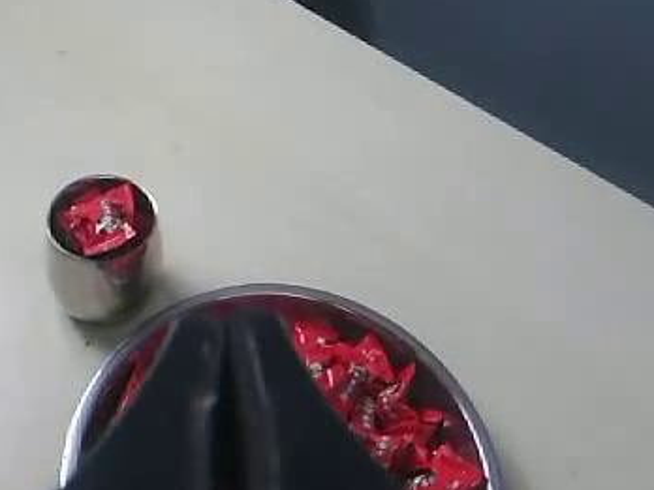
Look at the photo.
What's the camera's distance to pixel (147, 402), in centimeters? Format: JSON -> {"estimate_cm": 9.3}
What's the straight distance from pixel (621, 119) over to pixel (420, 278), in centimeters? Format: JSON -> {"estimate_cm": 52.8}
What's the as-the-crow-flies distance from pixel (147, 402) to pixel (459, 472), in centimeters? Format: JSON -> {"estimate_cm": 46.5}
